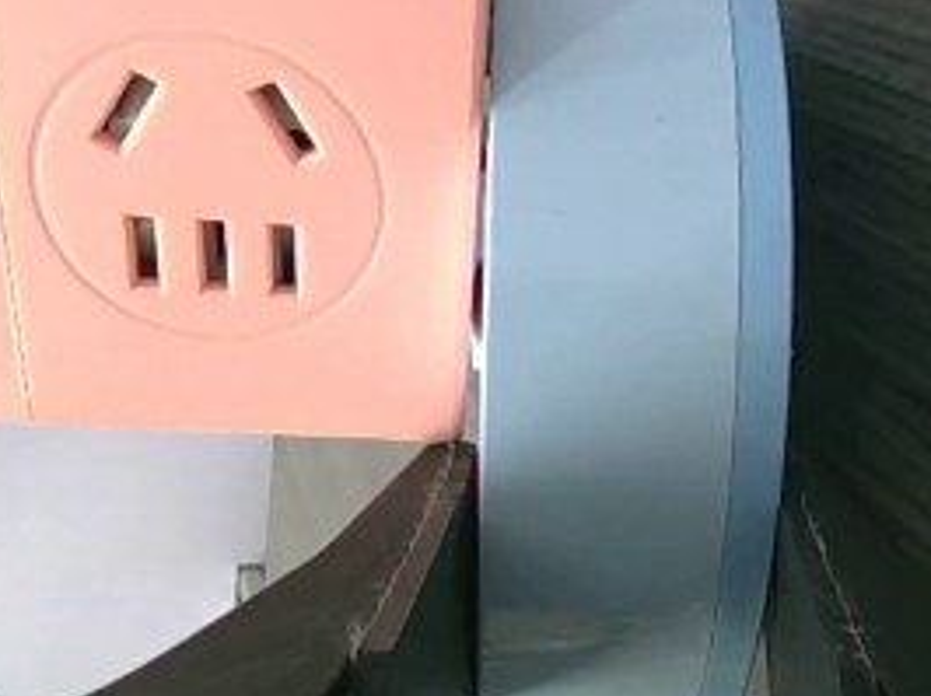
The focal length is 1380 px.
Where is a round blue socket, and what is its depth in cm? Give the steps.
Location: (624, 285)
Opposite edges: (485, 317), (789, 331)
Span in pixels = sqrt((789 - 485)^2 + (331 - 317)^2) = 304 px
True span ≈ 2.7 cm
Depth = focal length * true span / span in pixels = 1380 * 2.7 / 304 = 12.3 cm
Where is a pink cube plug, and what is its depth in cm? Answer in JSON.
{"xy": [127, 75], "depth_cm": 11.4}
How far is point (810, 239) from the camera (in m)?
0.17
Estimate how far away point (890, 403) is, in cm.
15.8
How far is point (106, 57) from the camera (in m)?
0.11
